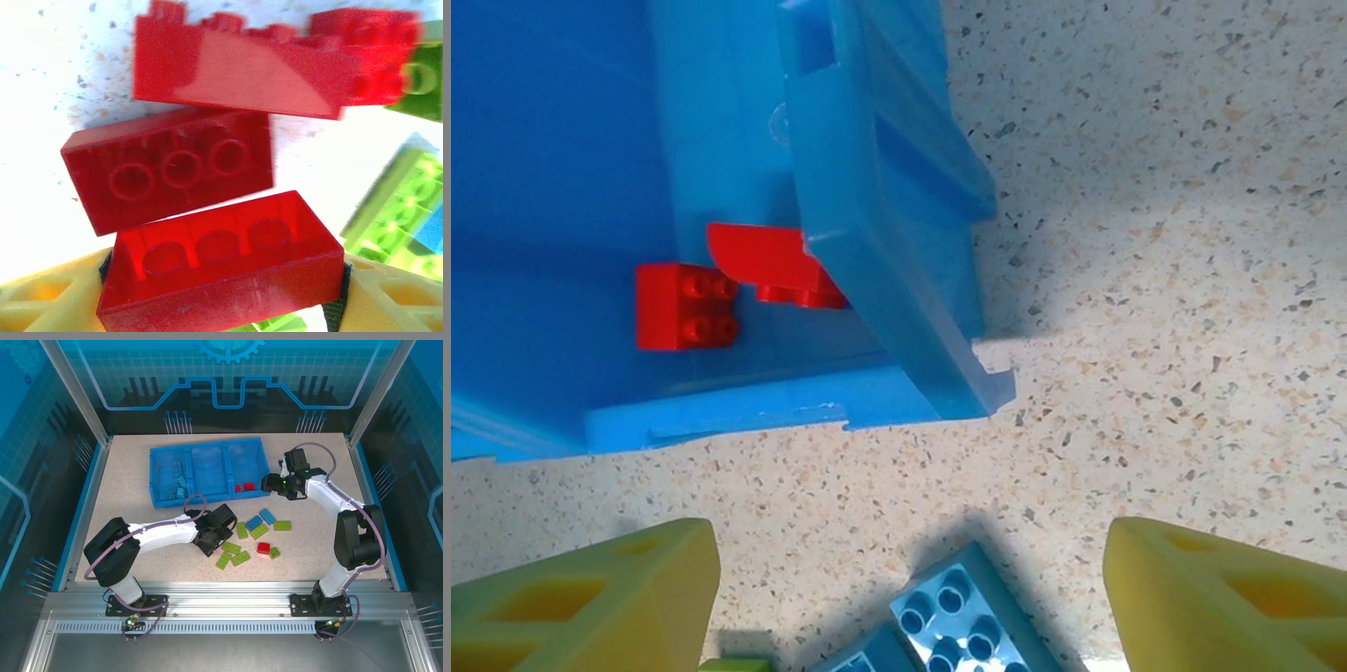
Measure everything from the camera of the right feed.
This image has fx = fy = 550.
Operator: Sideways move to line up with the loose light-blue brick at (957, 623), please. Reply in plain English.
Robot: It comes to 1.6 centimeters to the right.
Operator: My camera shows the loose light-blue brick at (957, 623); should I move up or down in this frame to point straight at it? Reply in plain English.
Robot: Down, in the camera frame.
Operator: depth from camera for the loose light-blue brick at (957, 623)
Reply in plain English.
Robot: Depth: 17.3 centimeters.
